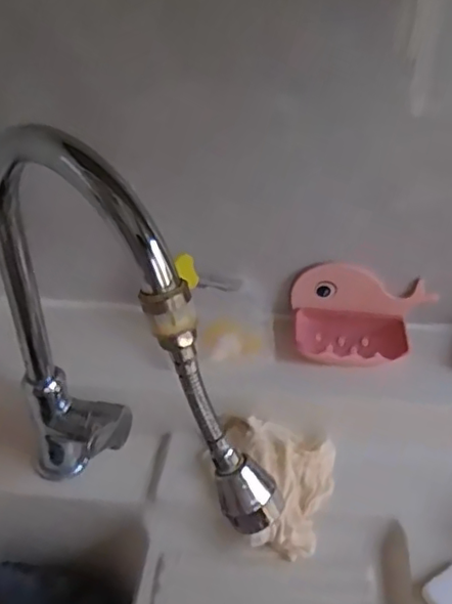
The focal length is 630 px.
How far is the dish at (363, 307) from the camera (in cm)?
68.3
